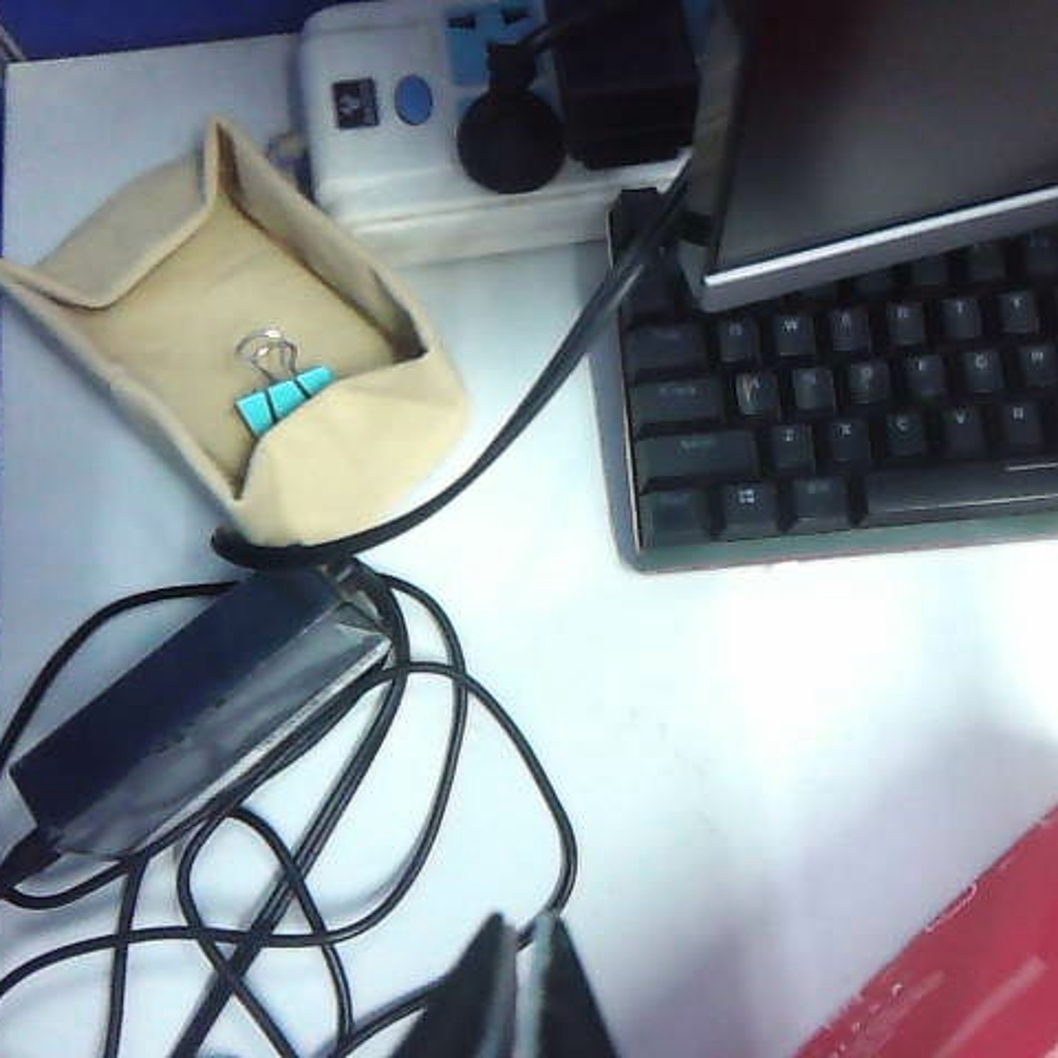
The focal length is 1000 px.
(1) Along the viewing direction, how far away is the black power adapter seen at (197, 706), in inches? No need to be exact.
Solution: Roughly 12 inches from the viewpoint.
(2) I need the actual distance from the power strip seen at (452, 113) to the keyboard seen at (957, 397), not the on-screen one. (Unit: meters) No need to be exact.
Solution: They're about 0.21 meters apart.
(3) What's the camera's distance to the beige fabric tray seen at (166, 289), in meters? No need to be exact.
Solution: 0.37 meters or so.
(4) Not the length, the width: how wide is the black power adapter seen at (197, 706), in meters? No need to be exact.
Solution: Maybe 0.04 meters.
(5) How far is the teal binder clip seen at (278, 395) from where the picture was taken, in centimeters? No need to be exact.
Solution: It's roughly 35 centimeters from the lens.
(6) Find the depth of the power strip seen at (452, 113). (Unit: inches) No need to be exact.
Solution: The power strip seen at (452, 113) sits about 14 inches away.
